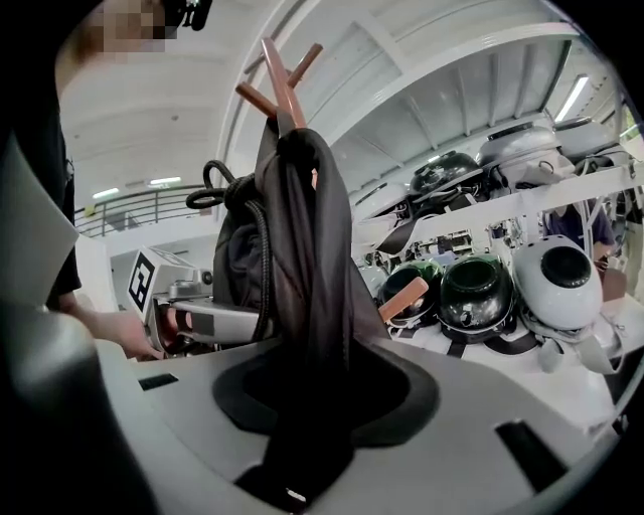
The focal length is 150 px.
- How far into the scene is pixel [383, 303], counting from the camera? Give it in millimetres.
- 719 mm from the camera.
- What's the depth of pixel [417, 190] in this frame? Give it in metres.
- The depth is 0.473 m.
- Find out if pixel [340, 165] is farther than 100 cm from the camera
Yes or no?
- No.
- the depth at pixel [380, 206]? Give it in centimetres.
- 54.4 cm, roughly.
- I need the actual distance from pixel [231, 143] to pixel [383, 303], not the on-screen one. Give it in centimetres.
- I'd say 196.6 cm.
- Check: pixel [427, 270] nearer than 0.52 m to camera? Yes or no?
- No.
